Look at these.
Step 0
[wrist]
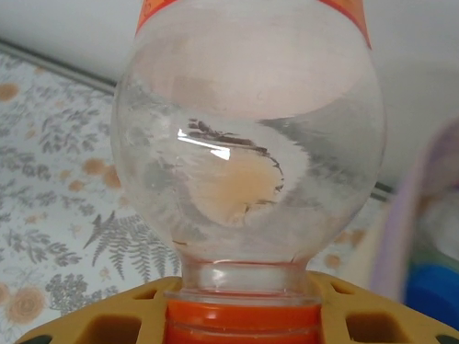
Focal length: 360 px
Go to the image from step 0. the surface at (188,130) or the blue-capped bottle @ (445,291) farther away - The blue-capped bottle @ (445,291).
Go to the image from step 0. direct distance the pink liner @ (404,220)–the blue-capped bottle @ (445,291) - 37 millimetres.
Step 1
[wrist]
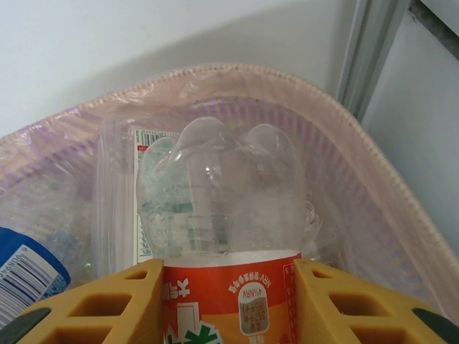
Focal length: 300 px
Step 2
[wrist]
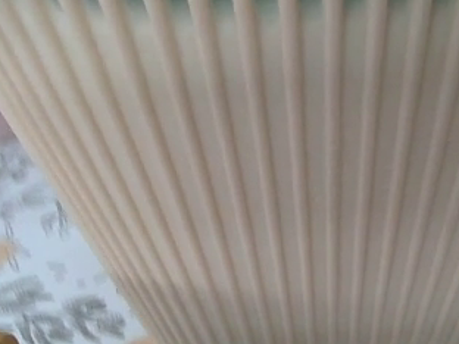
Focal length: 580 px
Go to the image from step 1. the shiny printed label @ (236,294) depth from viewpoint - 76 millimetres.
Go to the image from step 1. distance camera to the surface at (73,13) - 247 millimetres.
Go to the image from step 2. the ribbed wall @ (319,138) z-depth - 93 millimetres.
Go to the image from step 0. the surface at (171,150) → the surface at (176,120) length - 7 millimetres.
